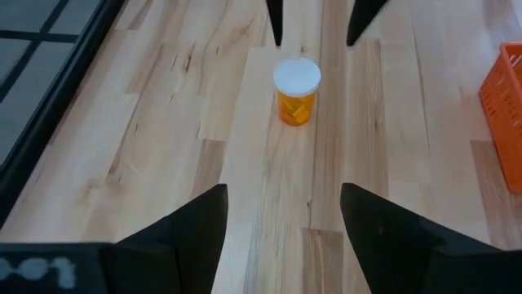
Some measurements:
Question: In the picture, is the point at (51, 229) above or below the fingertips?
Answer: below

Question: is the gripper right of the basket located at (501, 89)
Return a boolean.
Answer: false

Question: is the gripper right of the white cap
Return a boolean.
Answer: false

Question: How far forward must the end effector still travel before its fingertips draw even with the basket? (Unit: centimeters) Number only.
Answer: 17.4

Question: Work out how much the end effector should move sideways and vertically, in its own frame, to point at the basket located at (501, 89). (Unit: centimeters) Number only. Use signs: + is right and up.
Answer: 23.0, 2.2

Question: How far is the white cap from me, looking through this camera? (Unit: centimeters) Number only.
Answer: 25.7

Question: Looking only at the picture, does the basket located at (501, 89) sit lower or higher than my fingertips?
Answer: higher

